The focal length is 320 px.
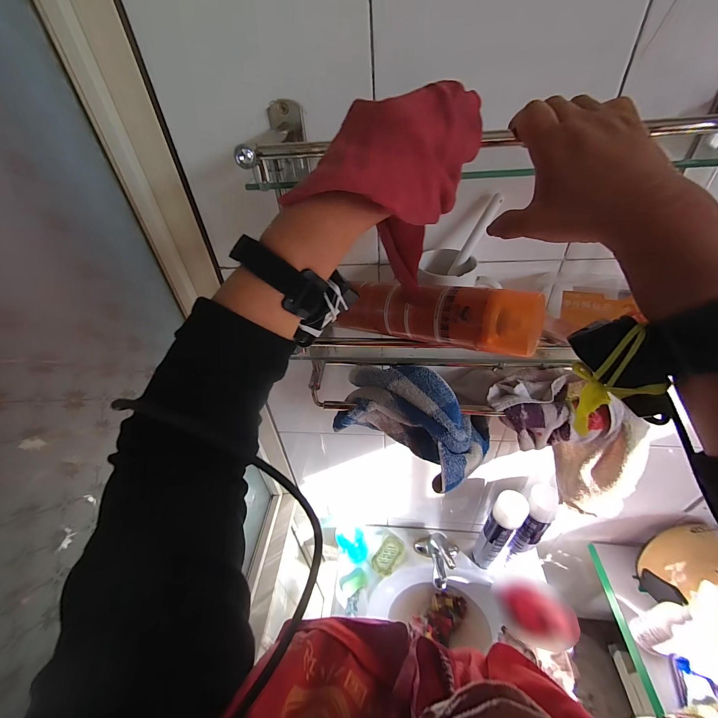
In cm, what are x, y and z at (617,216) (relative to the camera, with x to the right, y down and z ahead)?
(16.3, -8.9, 20.3)

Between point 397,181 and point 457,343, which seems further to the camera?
point 457,343

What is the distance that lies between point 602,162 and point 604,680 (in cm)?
177.1

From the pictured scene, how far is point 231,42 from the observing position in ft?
1.17

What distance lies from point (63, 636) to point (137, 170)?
450mm

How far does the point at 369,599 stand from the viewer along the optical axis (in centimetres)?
86.3

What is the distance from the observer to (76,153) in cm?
34.4

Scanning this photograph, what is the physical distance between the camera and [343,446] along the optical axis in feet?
4.33

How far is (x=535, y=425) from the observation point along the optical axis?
1.517 ft

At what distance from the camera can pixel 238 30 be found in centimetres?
35.0

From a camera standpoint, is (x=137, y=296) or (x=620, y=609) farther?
(x=620, y=609)

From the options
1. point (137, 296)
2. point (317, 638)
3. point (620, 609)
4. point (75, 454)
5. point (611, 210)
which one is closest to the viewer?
point (611, 210)

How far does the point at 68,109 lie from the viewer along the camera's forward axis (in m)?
0.33

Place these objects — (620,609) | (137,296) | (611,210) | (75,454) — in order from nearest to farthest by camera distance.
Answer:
(611,210) < (75,454) < (137,296) < (620,609)

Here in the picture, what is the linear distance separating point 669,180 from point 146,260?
52.7cm

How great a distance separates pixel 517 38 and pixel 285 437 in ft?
3.05

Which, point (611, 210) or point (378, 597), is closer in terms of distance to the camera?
point (611, 210)

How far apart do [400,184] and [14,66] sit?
0.37 metres

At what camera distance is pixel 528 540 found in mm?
761

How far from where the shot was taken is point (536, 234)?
0.806 ft

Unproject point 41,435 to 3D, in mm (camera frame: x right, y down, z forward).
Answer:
(-302, 73, 307)

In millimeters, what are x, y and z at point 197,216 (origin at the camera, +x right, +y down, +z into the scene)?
(-220, -194, 440)

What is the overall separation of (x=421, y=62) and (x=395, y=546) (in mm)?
1045
